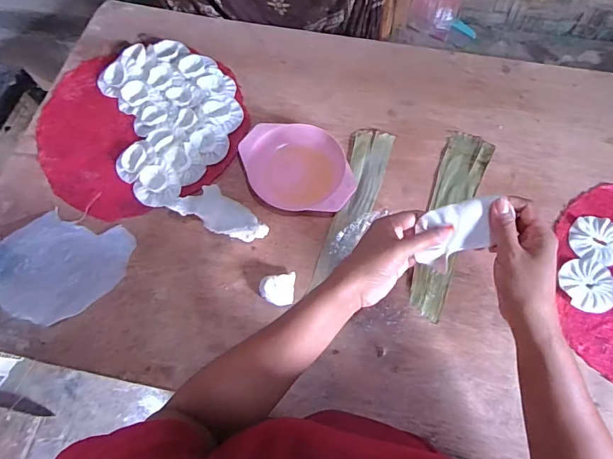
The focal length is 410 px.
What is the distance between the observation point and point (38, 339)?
21.97 inches

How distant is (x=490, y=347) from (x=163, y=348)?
1.428ft

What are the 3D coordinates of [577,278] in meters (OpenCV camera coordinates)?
(0.372, 0.068, 0.555)

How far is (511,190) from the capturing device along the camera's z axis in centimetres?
62.0

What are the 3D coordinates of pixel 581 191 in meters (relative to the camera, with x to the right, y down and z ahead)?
(0.408, -0.056, 0.604)

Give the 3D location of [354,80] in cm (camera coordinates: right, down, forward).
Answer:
(8.2, -25.3, 70.9)

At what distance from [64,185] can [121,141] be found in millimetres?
111

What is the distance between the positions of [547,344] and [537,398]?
0.060 m

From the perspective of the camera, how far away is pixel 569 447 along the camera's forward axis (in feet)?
1.213

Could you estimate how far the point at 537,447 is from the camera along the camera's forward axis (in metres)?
0.399

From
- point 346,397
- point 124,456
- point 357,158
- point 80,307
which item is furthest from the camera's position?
point 357,158

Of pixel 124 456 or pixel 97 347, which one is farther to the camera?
pixel 97 347

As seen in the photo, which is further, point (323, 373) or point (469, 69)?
point (469, 69)

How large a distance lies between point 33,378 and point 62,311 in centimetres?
111.7

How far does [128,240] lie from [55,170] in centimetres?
18.6

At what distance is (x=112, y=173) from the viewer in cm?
66.6

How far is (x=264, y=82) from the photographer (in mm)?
727

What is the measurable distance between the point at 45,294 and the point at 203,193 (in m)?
0.257

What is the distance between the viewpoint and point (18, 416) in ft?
4.346

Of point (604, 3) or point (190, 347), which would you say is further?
point (604, 3)

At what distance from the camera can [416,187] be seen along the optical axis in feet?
2.075

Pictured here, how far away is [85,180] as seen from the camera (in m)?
0.663

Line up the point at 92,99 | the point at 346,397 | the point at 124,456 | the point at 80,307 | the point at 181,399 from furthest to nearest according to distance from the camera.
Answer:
the point at 92,99 > the point at 80,307 > the point at 346,397 > the point at 181,399 > the point at 124,456
